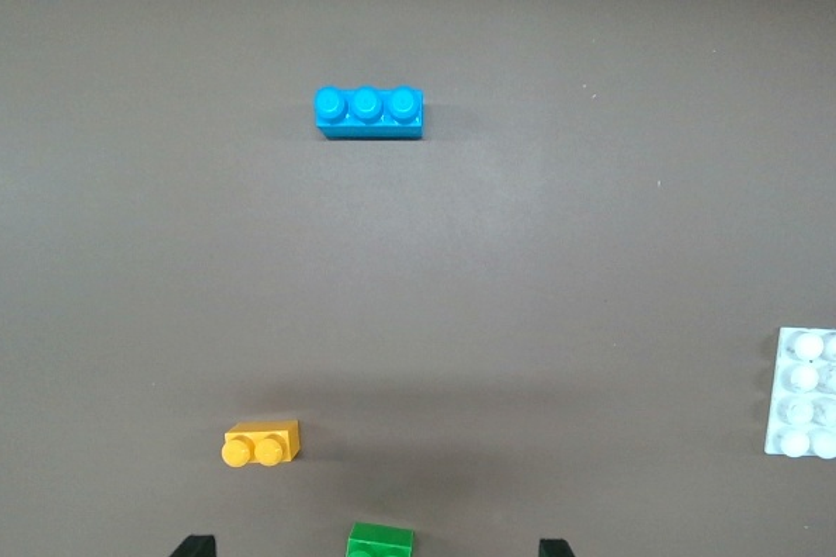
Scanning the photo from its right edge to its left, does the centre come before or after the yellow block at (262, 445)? Before
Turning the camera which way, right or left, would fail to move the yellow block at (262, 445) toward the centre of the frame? Right
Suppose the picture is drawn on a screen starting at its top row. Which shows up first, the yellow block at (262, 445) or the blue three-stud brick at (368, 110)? The blue three-stud brick
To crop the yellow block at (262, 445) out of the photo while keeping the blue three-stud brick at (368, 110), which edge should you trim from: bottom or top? Bottom
